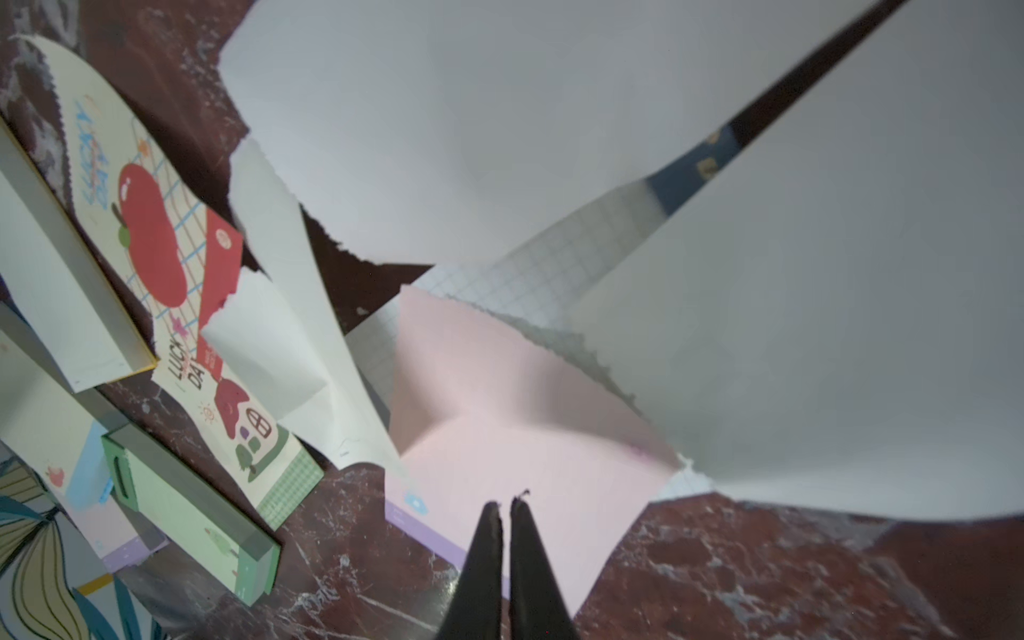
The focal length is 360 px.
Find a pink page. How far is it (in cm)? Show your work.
Pixel: (503, 421)
Opposite edges: (394, 387), (621, 536)
Apparent span = √((621 − 394)² + (536 − 387)²) = 272 px
Physical span ≈ 9.0 cm
Depth = focal length × physical span / apparent span = 360 × 9.0 / 272 = 11.9 cm
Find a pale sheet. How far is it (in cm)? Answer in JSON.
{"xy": [812, 343], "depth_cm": 7.7}
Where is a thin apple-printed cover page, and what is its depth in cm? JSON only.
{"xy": [168, 245], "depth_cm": 15.6}
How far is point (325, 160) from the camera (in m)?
0.098
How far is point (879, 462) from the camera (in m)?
0.081
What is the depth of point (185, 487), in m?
0.258
